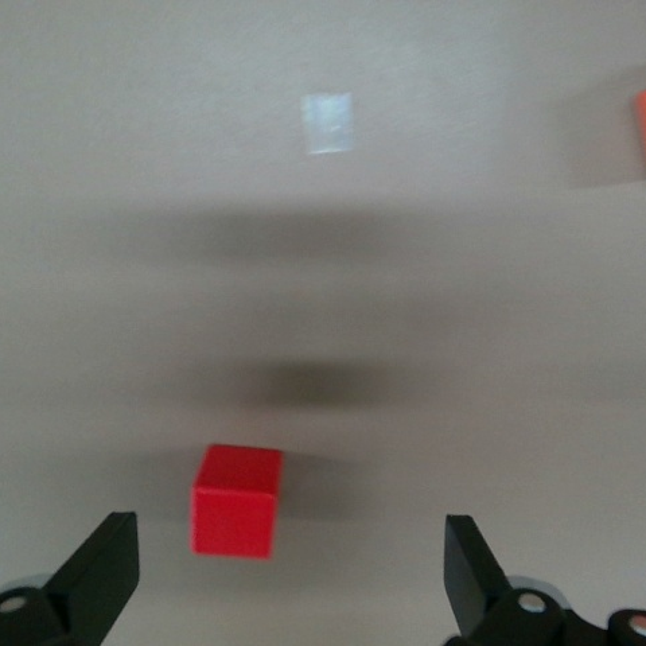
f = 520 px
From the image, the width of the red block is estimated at 2.0 inches.
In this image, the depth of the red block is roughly 12.1 inches.
